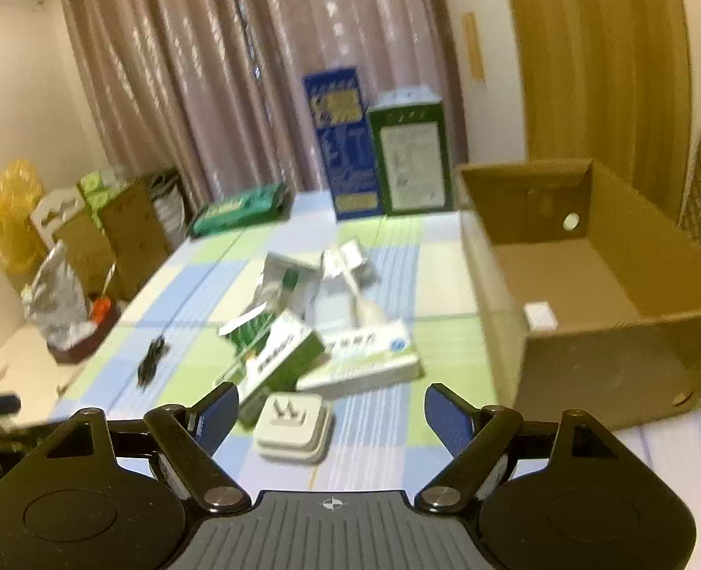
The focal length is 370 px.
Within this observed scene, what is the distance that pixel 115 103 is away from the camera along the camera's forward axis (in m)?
1.52

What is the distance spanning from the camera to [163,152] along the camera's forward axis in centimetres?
164.7

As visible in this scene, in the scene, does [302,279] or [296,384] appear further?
[302,279]

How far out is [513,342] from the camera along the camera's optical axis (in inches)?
9.06

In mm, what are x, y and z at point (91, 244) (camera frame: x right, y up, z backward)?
(-909, 153, -1082)

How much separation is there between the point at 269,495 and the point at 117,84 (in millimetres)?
2120

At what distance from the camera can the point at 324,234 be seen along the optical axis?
657mm

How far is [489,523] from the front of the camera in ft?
0.16

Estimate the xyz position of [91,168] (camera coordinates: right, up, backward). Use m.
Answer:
(-1.455, 0.685, -1.669)

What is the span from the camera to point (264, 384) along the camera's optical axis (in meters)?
0.33

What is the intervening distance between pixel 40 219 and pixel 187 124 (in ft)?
2.65

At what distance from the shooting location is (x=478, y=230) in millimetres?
340

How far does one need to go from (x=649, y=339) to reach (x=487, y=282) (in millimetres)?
159

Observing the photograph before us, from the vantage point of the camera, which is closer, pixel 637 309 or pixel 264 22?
pixel 637 309

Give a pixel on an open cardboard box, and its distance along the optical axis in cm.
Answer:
(606, 275), 42.1 cm

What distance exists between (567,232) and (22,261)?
183.6cm

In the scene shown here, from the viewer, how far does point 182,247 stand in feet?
2.43

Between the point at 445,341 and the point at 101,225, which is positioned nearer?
the point at 445,341
